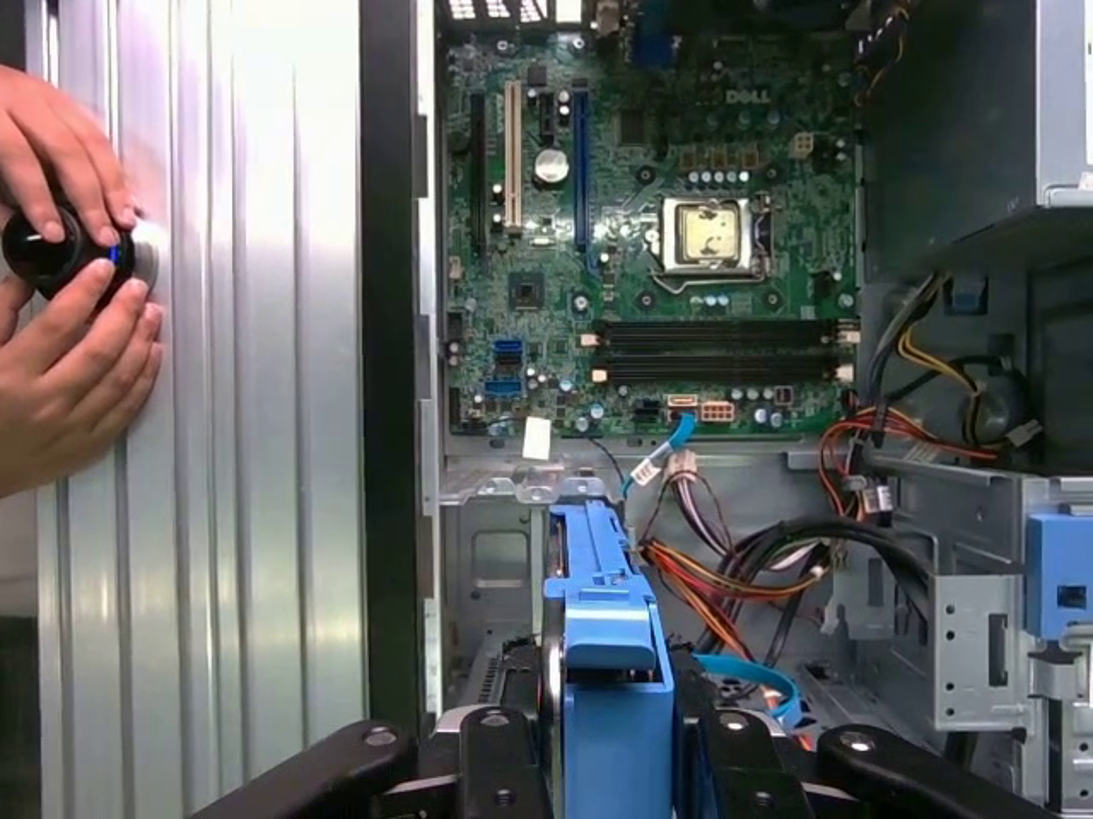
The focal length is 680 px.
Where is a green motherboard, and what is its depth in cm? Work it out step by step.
Pixel: (651, 255)
Endpoints: (650, 67), (650, 432)
Size in the image = 432 − 67 = 365 px
Real size ≈ 22.0 cm
Distance from the camera = focal length × real size / size in the image = 680 × 22.0 / 365 = 41.0 cm
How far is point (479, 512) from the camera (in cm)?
42.5
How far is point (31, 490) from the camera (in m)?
0.446
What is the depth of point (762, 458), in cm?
41.6
